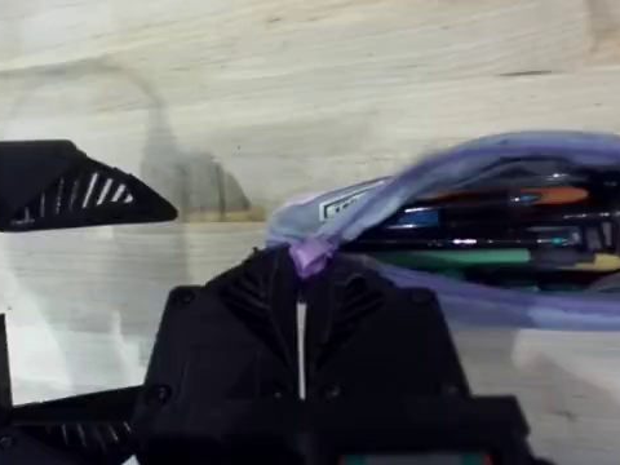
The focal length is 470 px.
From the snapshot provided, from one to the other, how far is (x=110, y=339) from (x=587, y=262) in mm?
347

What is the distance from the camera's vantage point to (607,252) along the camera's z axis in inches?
9.54

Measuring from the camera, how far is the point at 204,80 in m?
0.36

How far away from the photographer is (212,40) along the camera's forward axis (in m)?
0.36

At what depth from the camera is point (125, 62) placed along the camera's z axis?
379mm

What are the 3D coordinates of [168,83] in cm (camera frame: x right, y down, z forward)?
(-11.2, -11.8, 36.9)

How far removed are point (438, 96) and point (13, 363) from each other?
42.0 centimetres

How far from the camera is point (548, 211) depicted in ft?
0.79

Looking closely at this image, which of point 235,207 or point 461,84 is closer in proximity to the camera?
point 461,84

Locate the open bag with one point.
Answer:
[486,178]

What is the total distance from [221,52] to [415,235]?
8.45 inches

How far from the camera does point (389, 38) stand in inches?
12.61

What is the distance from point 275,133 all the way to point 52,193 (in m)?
0.16

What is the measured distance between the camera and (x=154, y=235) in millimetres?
375

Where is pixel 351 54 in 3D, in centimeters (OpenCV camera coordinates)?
(2.9, -12.4, 32.8)

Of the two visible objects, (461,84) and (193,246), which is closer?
(461,84)

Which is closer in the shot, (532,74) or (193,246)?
(532,74)

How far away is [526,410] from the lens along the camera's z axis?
0.30 metres
